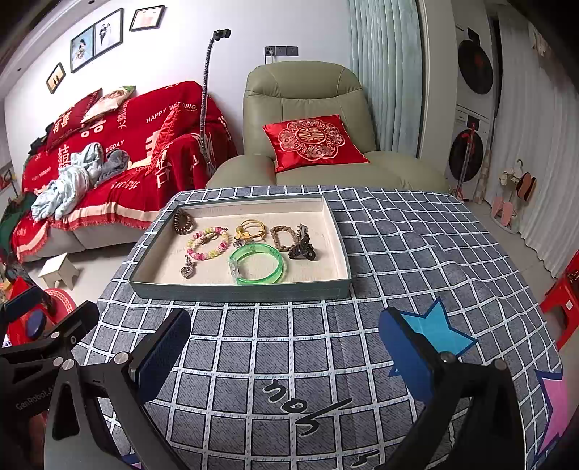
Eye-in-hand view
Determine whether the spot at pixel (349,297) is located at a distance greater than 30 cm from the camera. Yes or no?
No
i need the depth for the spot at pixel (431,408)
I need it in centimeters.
Approx. 4.0 cm
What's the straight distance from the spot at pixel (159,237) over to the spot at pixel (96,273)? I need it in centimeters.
Approx. 126.3 cm
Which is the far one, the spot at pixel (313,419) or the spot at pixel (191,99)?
The spot at pixel (191,99)
